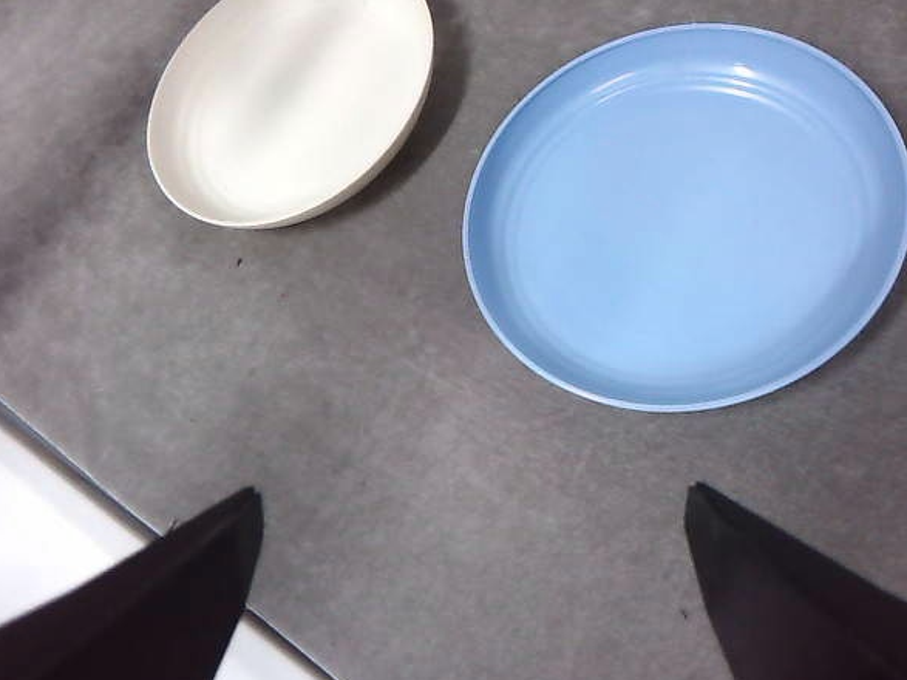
Horizontal move in the image needed to bring the white plate @ <288, 96> to the blue plate @ <689, 207>: right.
Along the image's vertical axis, the blue plate @ <689, 207> is displaced from the white plate @ <288, 96> in this direction: down.
